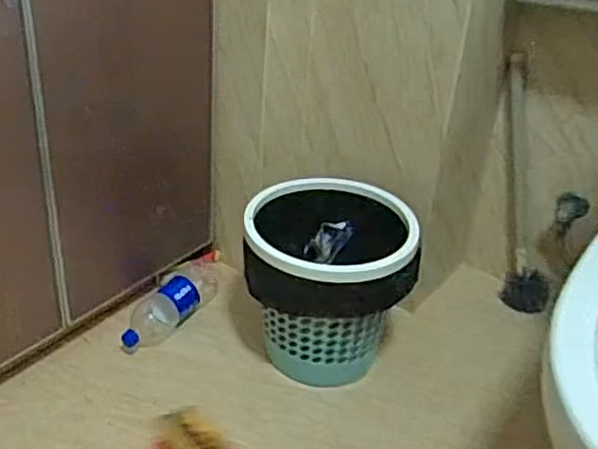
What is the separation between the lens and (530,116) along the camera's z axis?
1.203m

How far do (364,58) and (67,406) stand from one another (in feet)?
2.533

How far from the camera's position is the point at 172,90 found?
111.2 centimetres

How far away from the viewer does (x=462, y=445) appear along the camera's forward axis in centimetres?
105.8

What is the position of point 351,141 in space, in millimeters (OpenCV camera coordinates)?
(83, -155, 1201)

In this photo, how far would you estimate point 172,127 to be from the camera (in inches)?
45.12

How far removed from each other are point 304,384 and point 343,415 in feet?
0.249

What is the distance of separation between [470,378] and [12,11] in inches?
36.62

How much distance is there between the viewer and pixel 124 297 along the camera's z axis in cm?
116.8

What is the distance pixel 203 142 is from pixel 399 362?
0.523 m

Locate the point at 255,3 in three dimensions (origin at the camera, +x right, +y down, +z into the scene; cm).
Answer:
(-7.8, -36.9, 104.0)

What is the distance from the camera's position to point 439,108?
107.9cm

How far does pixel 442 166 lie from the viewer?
44.81 inches

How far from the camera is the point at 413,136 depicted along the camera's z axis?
1127 mm

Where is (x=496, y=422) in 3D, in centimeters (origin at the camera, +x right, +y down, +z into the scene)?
(28.3, 29.9, 109.6)

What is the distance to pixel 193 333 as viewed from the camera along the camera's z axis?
1170 mm

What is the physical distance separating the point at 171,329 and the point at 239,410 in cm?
20.1

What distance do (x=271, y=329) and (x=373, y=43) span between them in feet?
1.656
